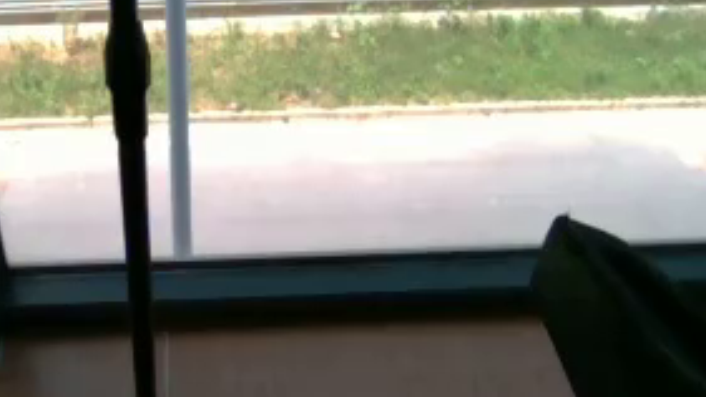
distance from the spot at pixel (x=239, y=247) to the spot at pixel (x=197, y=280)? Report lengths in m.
The spot at pixel (x=197, y=280) lies at a distance from the spot at pixel (x=239, y=247) of about 0.11 m.
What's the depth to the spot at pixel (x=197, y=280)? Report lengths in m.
The spot at pixel (x=197, y=280) appears at a camera distance of 1.61 m.
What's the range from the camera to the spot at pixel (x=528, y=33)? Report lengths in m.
The spot at pixel (x=528, y=33) is at a depth of 1.46 m.
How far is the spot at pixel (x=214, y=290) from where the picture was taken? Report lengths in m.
The spot at pixel (x=214, y=290) is at a depth of 1.60 m.
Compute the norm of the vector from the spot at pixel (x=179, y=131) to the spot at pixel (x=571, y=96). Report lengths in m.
In the real scene, the spot at pixel (x=179, y=131) and the spot at pixel (x=571, y=96) are separated by 0.68 m, point to point.
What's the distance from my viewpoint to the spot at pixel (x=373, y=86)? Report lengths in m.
The range from the camera to the spot at pixel (x=373, y=86) is 1.46 m.
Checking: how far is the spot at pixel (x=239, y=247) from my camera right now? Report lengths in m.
In this image, the depth of the spot at pixel (x=239, y=247) is roughly 1.64 m.
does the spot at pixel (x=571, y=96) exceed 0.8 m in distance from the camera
yes
